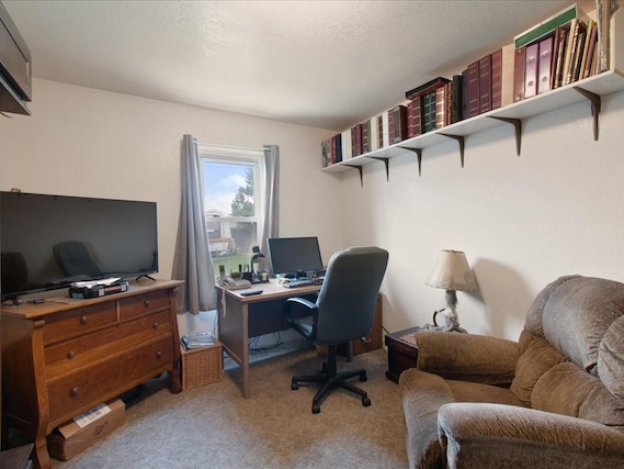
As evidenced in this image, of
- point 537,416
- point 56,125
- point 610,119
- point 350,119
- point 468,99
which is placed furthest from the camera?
point 350,119

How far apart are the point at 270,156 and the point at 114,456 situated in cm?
251

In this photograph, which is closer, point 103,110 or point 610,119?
point 610,119

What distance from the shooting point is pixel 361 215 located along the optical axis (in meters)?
3.37

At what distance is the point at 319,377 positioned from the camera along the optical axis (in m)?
2.39

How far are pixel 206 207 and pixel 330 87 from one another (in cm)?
156

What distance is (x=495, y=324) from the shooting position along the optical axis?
210cm

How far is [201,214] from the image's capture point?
2.80 metres

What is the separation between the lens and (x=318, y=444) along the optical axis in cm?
179

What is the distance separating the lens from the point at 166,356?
2.38 m

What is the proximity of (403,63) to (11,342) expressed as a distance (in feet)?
9.23

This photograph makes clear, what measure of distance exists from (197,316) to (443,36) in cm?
286

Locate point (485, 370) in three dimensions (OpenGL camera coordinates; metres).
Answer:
(0.90, -0.70, -1.60)

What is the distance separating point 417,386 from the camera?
1.48m

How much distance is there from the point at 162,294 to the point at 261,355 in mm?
1154

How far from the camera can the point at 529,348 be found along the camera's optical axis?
157 centimetres

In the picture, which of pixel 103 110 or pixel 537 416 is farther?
pixel 103 110

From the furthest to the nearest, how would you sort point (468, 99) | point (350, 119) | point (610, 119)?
point (350, 119) > point (468, 99) > point (610, 119)

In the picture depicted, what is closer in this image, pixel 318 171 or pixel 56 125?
pixel 56 125

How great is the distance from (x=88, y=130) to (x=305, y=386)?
8.45 feet

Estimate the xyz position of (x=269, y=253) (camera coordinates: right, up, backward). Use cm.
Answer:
(-39, -17, -295)

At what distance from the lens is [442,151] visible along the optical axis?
2.44 meters

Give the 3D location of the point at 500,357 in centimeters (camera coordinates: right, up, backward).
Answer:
(99, -64, -162)
